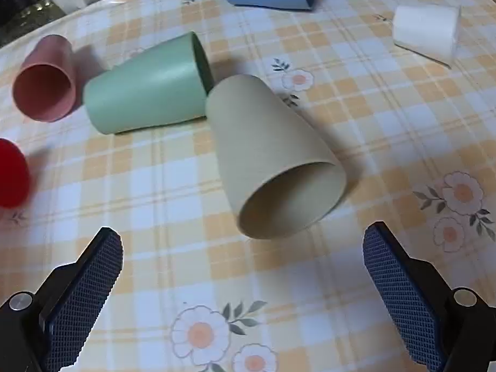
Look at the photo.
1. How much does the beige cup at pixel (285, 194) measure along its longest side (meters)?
Roughly 0.116 m.
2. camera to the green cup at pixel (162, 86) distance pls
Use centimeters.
25.0 cm or so.
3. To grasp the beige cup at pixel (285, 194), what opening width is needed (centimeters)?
I'd put it at 6.3 cm.
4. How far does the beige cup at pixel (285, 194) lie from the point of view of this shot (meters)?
It's roughly 0.223 m from the lens.
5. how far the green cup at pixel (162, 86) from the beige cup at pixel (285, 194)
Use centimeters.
Around 12.2 cm.
